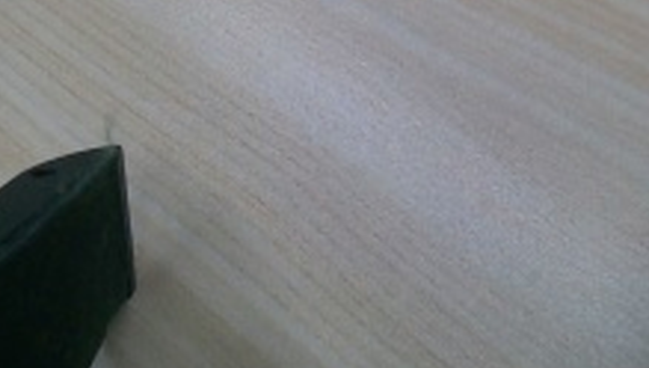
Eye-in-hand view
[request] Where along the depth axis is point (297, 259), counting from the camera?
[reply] 10.2cm
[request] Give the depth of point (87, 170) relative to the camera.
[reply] 7.4cm
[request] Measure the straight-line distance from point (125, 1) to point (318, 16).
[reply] 3.7cm
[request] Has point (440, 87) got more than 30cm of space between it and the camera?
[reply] nope
